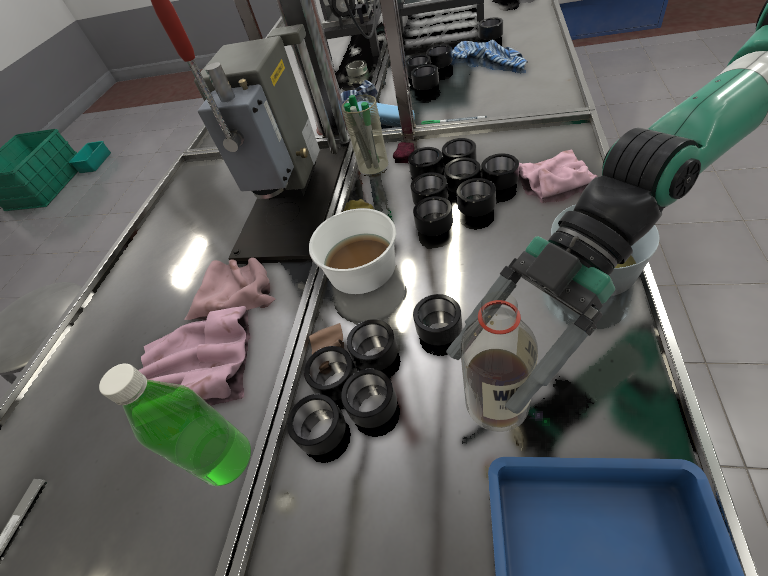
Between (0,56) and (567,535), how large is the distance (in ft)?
13.77

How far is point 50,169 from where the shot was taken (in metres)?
2.68

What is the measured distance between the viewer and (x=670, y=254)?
1557 millimetres

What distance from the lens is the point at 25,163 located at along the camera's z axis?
2524 millimetres

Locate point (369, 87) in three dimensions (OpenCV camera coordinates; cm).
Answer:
(-3.5, -48.9, 104.7)

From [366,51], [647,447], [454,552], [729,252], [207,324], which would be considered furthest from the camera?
[729,252]

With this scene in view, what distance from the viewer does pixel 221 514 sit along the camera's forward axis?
518 millimetres

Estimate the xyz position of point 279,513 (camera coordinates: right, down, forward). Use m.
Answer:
(-0.123, 0.266, 0.506)

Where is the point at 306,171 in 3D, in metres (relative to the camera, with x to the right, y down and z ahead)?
(-0.156, -0.235, 0.865)

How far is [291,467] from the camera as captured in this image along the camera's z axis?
53.9 centimetres

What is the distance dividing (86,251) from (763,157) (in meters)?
3.19

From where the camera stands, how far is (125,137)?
3076 millimetres

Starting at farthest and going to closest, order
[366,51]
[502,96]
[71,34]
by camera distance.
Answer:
[71,34]
[366,51]
[502,96]

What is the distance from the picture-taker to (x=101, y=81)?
371.6 centimetres

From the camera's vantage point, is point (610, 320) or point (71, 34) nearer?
point (610, 320)

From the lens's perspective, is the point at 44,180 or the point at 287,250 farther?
the point at 44,180

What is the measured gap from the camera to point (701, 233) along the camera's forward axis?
5.218 ft

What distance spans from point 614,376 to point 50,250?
2.78 metres

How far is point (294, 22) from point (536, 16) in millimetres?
806

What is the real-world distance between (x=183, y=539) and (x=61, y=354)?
0.43m

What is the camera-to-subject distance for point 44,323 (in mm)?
1196

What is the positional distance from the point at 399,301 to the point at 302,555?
35.9cm

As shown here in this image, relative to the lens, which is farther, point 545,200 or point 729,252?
point 729,252
